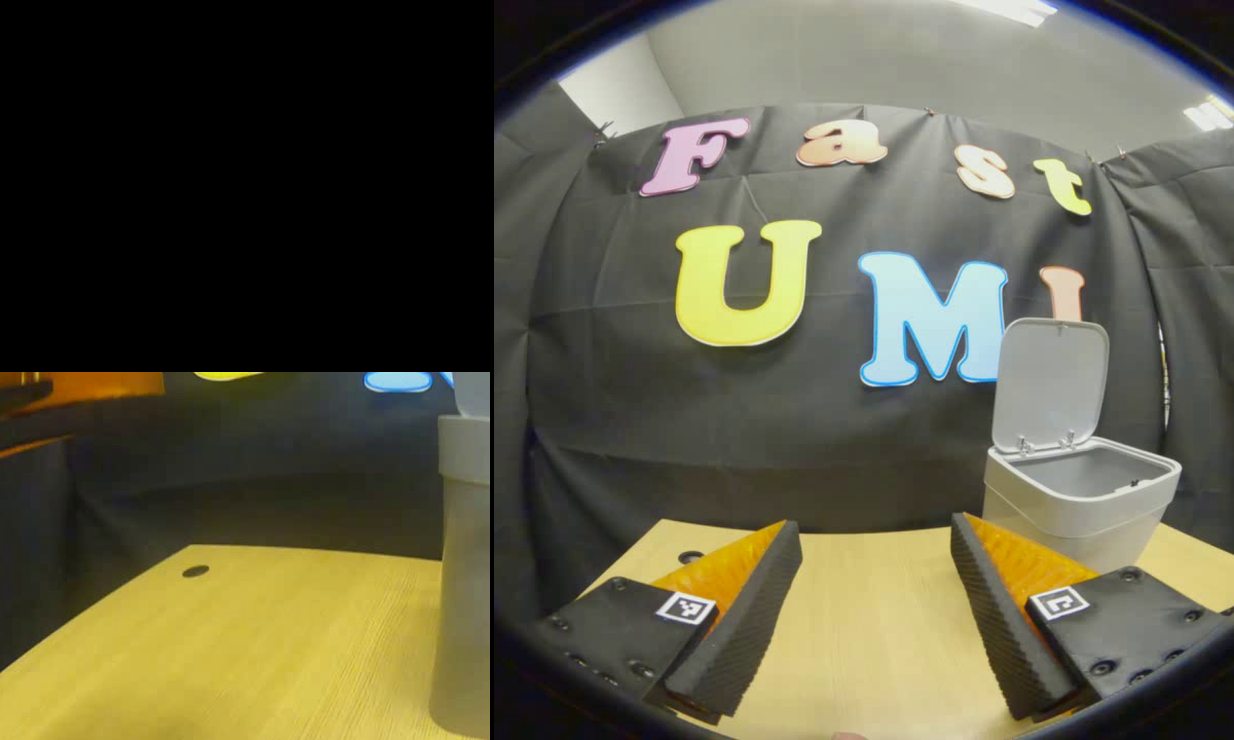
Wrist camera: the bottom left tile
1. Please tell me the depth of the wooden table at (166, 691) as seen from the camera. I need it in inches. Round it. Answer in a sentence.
I'd estimate 15 inches.
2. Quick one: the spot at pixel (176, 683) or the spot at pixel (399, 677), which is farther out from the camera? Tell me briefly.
Farther: the spot at pixel (176, 683)
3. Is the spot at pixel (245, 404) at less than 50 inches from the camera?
Yes.
